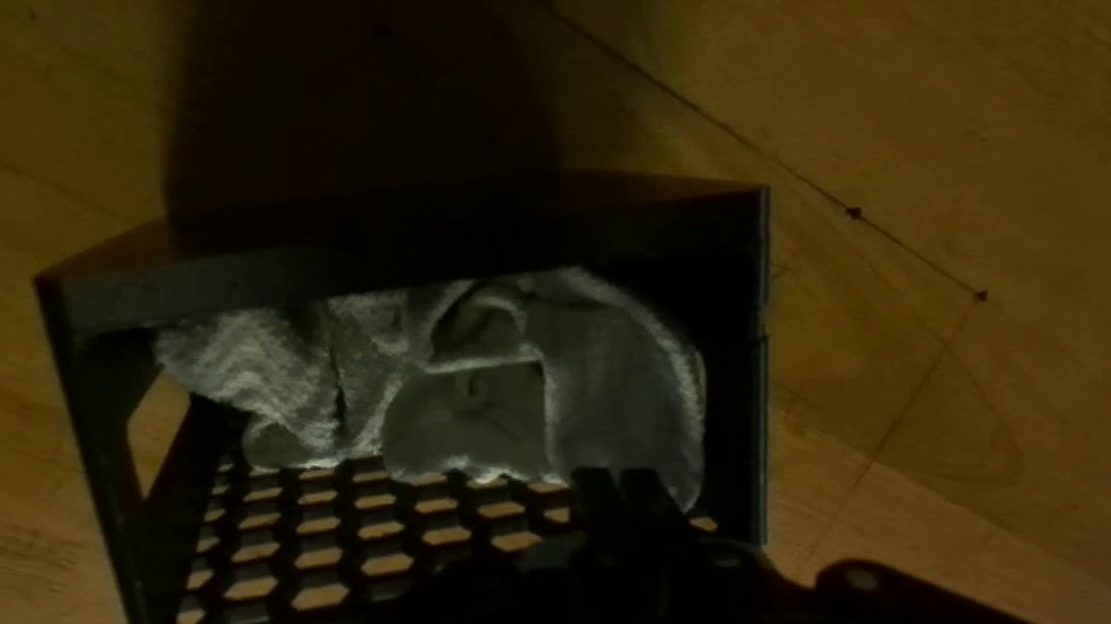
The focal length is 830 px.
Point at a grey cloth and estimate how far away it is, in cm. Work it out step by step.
Position in the image: (619, 389)
Edges: (152, 342), (705, 396)
Size in the image = √((705 − 152)² + (396 − 342)²) = 556 px
True size ≈ 12.6 cm
Distance from the camera = focal length × true size / size in the image = 830 × 12.6 / 556 = 18.8 cm
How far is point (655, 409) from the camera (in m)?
0.191
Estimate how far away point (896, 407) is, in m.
0.333
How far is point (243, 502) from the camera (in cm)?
21.7
